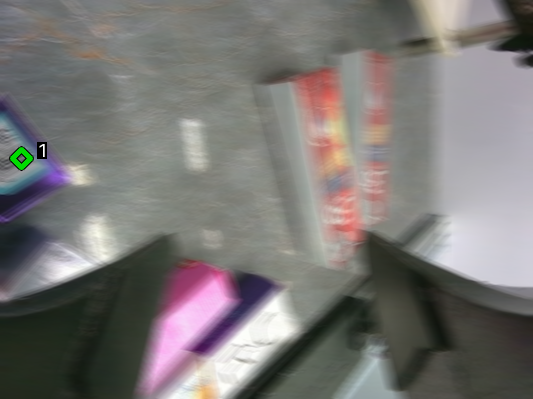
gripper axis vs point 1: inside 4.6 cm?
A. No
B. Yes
A
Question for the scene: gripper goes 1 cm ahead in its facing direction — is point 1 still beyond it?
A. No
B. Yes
B
